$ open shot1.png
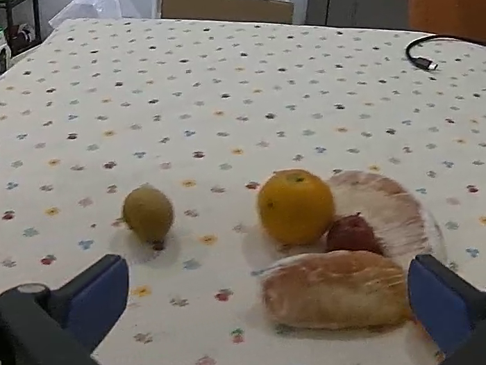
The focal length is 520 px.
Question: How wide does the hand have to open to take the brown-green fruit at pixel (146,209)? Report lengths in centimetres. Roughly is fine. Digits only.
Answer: 3

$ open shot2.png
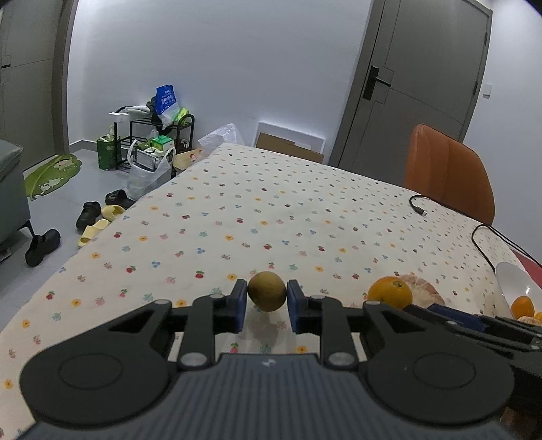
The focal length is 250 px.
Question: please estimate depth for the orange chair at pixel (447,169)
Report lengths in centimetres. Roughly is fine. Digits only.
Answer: 59

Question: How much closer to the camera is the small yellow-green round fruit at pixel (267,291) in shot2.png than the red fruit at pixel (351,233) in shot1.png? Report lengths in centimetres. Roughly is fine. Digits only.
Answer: 10

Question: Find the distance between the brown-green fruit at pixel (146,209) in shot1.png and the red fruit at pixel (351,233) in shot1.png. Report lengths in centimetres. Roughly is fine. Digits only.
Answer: 10

